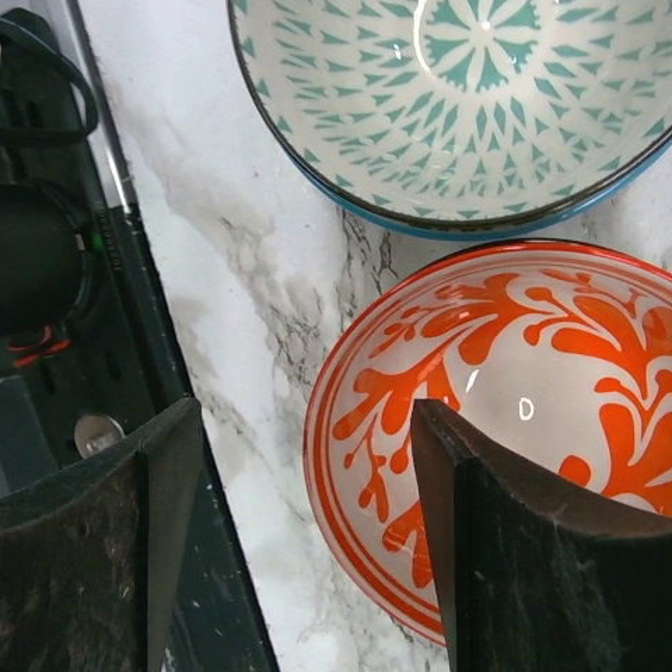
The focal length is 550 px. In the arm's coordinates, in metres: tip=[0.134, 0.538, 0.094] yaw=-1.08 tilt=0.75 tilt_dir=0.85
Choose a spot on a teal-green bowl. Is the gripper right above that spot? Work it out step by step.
Teal-green bowl: pixel (483, 98)
Going straight down, the gripper lands at: (306, 406)
Gap right in the picture ≈ 0.041 m
Gap up in the picture ≈ 0.087 m
Picture right, in the arm's axes = (cos(yaw), sin(yaw)) = (cos(-1.08), sin(-1.08)) = (0.471, -0.882)
Picture up, in the arm's axes = (-sin(yaw), cos(yaw)) = (0.882, 0.471)
Move = gap right × picture right + gap up × picture up = 0.041 × (0.471, -0.882) + 0.087 × (0.882, 0.471) = (0.096, 0.005) m
Goal = tip + move = (0.134, 0.538) + (0.096, 0.005) = (0.230, 0.543) m
Length of the move = √(0.096² + 0.005²) = 0.096 m
Lined up (within 0.02 m)? 0.096 ≥ 0.02, so no
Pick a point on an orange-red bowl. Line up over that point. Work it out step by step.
Orange-red bowl: pixel (581, 378)
Going straight down, the gripper lands at: (306, 406)
Gap right in the picture ≈ 0.074 m
Gap up in the picture ≈ 0.002 m
Picture right, in the arm's axes = (cos(yaw), sin(yaw)) = (cos(-1.08), sin(-1.08)) = (0.471, -0.882)
Picture up, in the arm's axes = (-sin(yaw), cos(yaw)) = (0.882, 0.471)
Move = gap right × picture right + gap up × picture up = 0.074 × (0.471, -0.882) + 0.002 × (0.882, 0.471) = (0.037, -0.064) m
Goal = tip + move = (0.134, 0.538) + (0.037, -0.064) = (0.171, 0.474) m
Length of the move = √(0.037² + (-0.064)²) = 0.074 m
Lined up to begin with (within 0.02 m)? 0.074 ≥ 0.02, so no
